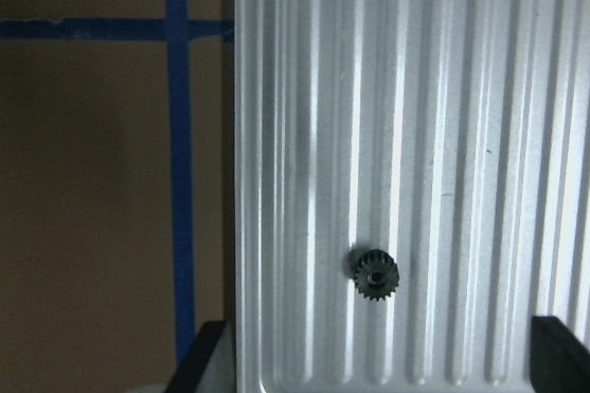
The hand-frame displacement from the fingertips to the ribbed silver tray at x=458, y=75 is 0.043 m right, 0.085 m up and 0.080 m forward.
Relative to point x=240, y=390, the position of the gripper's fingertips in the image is higher.
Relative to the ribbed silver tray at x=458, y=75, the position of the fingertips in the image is lower.
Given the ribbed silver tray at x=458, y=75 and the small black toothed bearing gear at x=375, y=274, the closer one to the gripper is the small black toothed bearing gear.
